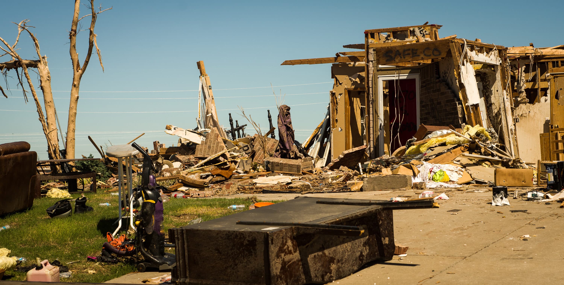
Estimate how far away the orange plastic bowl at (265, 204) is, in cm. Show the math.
Endpoints: (254, 207), (274, 203)
True size ~ 29.0 cm
Apparent size = sqrt((274 - 254)**2 + (207 - 203)**2) = 20 px
Focal length ~ 440 px
Depth = focal length * true size / apparent size = 440 * 29.0 / 20 = 638.0 cm
